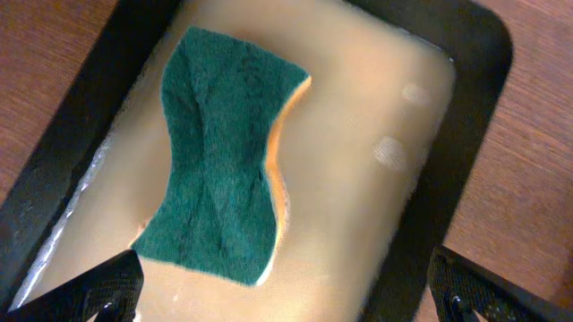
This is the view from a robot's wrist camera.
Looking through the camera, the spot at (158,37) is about 17.2 cm away.
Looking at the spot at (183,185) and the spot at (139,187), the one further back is the spot at (139,187).
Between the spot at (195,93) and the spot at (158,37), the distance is 6.0 cm.
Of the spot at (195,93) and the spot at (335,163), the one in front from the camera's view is the spot at (195,93).
